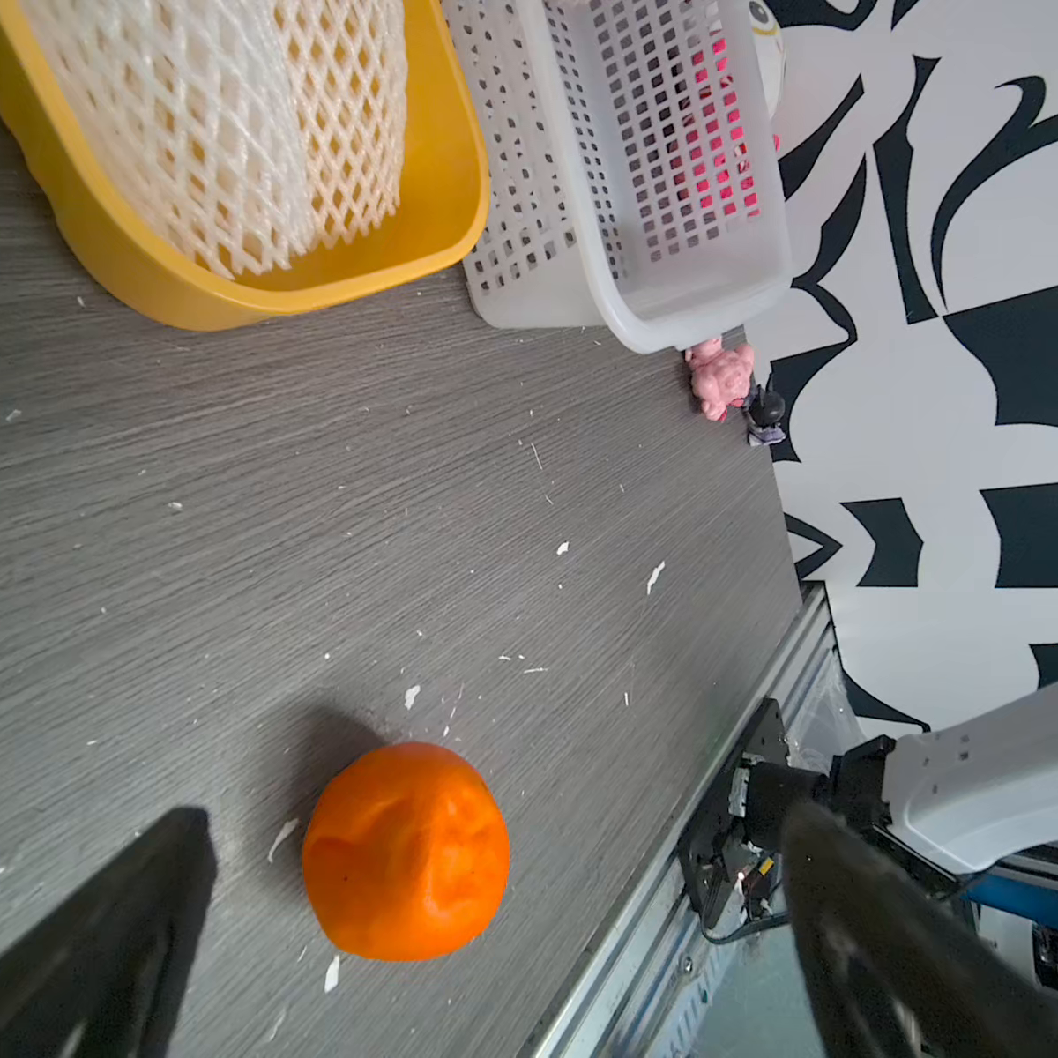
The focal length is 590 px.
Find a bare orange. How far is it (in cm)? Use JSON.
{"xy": [405, 846], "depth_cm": 20.4}
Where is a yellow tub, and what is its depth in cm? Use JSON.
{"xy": [428, 236], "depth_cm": 24.2}
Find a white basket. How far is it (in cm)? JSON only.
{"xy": [628, 126], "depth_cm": 43.0}
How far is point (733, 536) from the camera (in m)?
0.554
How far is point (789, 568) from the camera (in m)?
0.648
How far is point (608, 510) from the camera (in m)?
0.411
